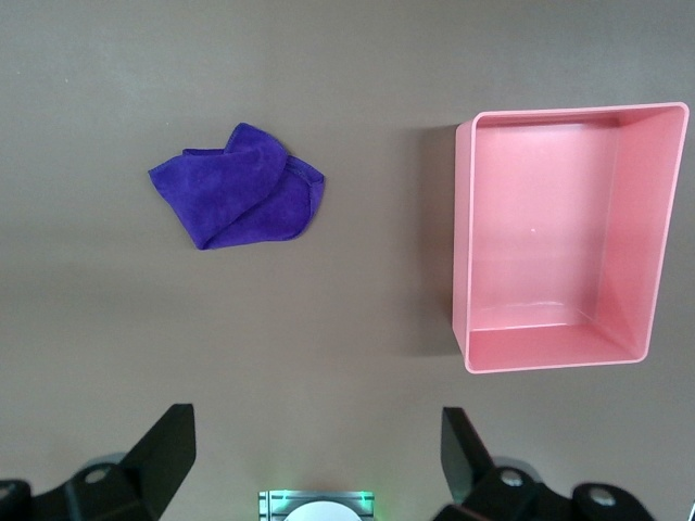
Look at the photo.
What is the depth value of point x=656, y=278 in mm? Leave out the unit.
517
Quick one: depth of point x=532, y=456 in mm? Leave out the unit.
706
Tell me the distance between point x=468, y=22 and point x=602, y=363. Use mm. Leave out the unit.
467
Estimate how far from the lens point x=468, y=22 is. Use mm. Leave out the unit.
514
Check: point x=590, y=267 nearer than 1000mm to camera?
yes
What depth does the camera see point x=117, y=152 at in mm? Leave out the unit.
546
In this picture, how far from the camera is point x=283, y=132 in mm? Leave out the unit.
546
